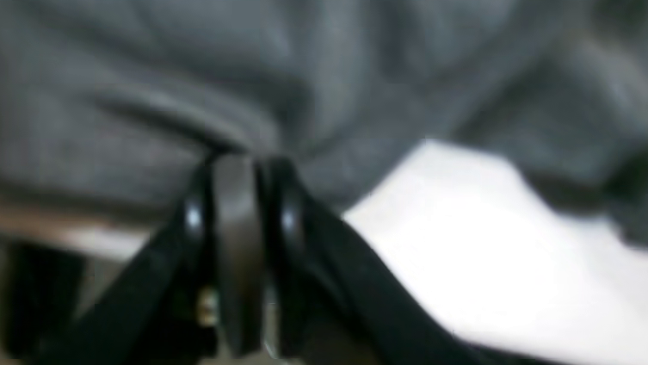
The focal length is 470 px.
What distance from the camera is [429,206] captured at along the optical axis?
130 mm

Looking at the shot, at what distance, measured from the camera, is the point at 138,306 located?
6.7cm

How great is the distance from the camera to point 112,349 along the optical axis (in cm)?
5.8

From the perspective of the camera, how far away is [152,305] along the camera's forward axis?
6.7 centimetres

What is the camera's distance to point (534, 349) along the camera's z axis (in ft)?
0.491

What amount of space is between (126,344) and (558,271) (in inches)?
5.01

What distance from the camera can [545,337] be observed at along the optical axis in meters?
0.149

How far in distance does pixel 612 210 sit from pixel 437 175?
0.172ft

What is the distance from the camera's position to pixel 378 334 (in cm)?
6.4

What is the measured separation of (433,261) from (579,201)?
0.042m

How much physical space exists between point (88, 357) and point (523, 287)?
0.124 m

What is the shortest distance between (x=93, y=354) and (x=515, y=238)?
117mm

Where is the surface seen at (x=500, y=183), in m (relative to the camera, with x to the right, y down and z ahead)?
(0.045, 0.001, 0.131)

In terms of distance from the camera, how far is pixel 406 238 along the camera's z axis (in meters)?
0.131

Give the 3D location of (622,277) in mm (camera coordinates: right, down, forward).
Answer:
(88, 29, 151)

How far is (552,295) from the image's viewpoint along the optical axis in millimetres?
146

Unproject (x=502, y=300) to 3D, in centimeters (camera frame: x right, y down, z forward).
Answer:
(5.1, 3.5, 14.2)
